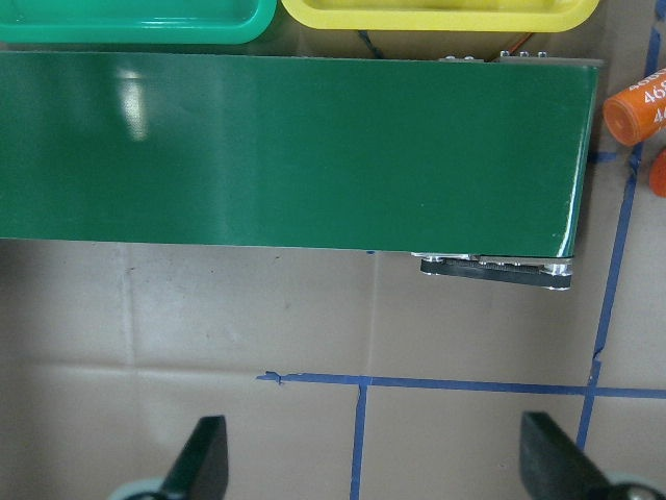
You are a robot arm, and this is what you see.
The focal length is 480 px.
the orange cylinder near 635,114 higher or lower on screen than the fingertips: Higher.
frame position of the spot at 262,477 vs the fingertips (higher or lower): Lower.
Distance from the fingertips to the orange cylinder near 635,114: 14.7 inches.
